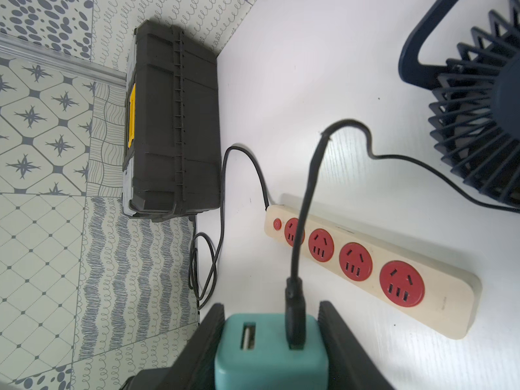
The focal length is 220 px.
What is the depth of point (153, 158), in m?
0.430
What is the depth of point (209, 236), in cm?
57.8
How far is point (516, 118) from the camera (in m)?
0.127
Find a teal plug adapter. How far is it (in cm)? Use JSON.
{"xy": [256, 362], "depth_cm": 6.9}
